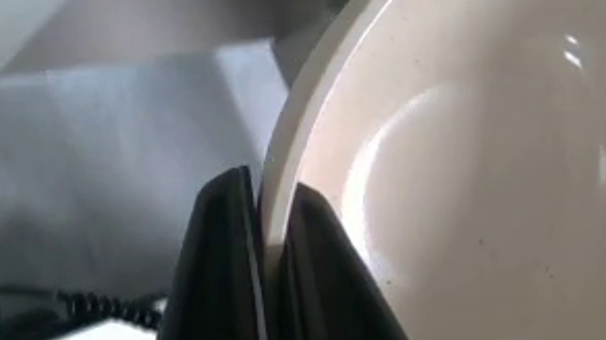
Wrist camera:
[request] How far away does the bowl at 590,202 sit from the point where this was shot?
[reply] Approximately 7.7 inches.
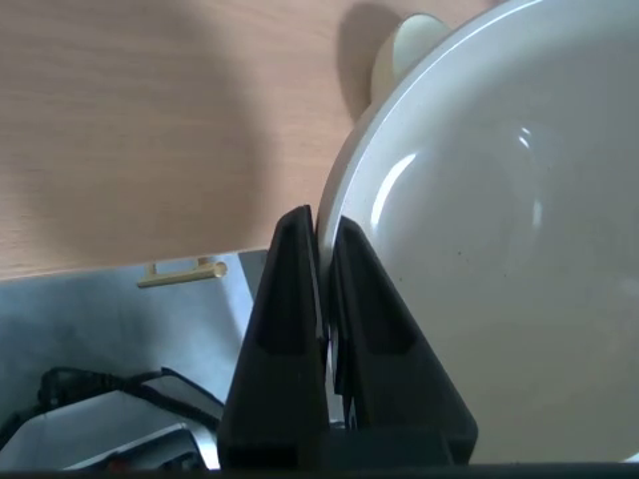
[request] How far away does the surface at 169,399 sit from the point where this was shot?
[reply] Approximately 32.8 inches.
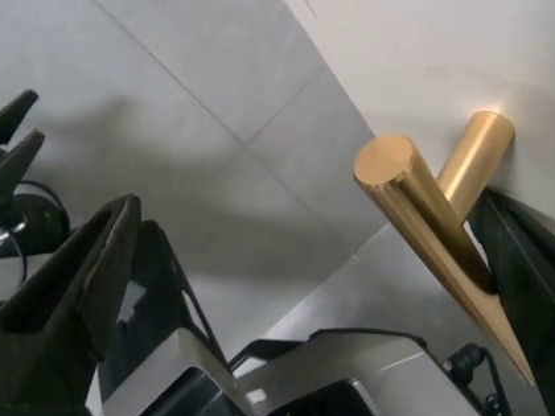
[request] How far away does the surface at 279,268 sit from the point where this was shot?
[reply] Approximately 37.1 inches.
